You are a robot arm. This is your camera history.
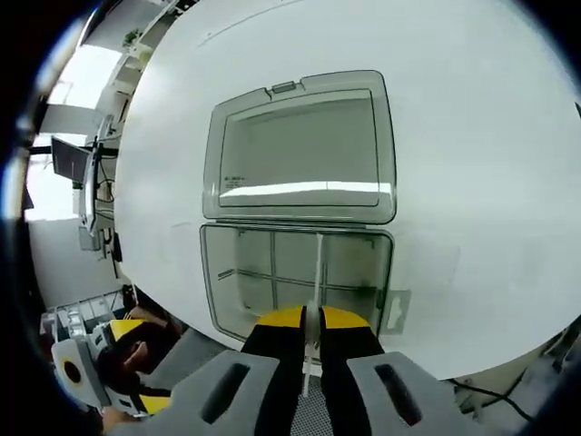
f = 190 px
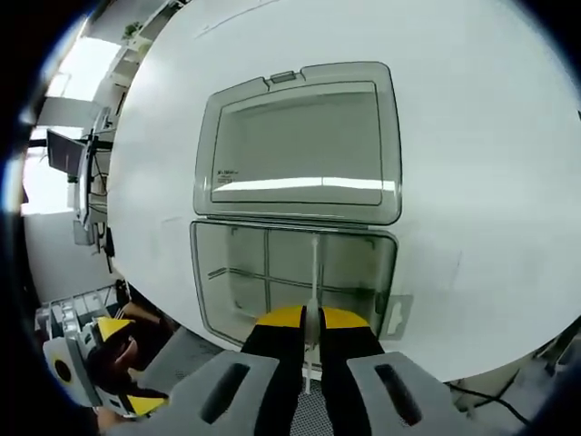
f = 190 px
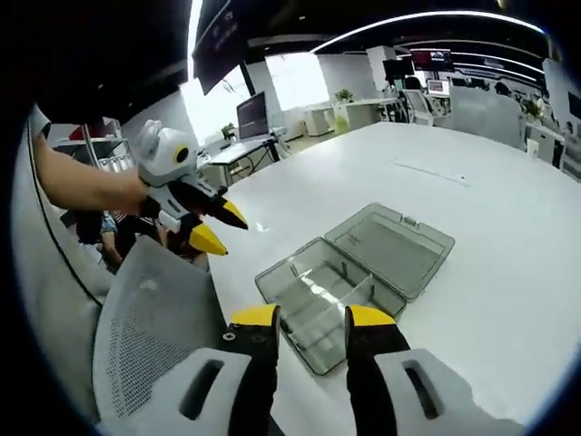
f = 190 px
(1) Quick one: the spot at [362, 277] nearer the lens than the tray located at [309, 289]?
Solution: yep
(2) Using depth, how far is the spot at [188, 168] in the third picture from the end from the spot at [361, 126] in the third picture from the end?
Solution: 23.4 cm
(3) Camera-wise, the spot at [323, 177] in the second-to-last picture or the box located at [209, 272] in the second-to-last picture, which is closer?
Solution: the spot at [323, 177] in the second-to-last picture
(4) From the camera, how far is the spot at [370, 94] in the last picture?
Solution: 482.6 cm
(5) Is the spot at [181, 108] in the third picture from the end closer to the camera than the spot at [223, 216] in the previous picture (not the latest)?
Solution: nope
